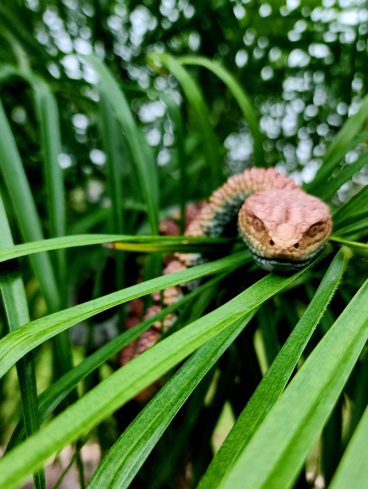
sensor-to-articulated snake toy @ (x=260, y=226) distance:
0.13 meters
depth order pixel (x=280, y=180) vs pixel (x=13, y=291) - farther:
pixel (x=280, y=180)
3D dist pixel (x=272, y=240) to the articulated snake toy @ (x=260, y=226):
0.01 meters
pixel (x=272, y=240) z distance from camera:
0.12 meters
